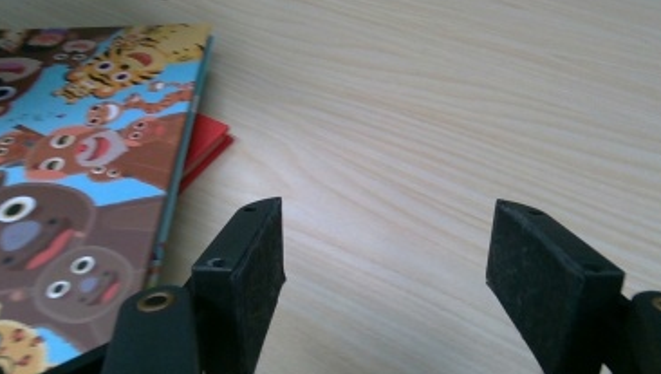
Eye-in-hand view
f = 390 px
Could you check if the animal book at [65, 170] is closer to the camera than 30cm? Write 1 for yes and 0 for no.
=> 1
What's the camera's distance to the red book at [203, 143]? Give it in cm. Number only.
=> 19.9
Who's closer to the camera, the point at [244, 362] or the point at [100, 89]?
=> point at [244, 362]
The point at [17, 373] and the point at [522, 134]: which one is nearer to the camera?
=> point at [17, 373]
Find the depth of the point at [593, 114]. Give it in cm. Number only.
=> 22.1
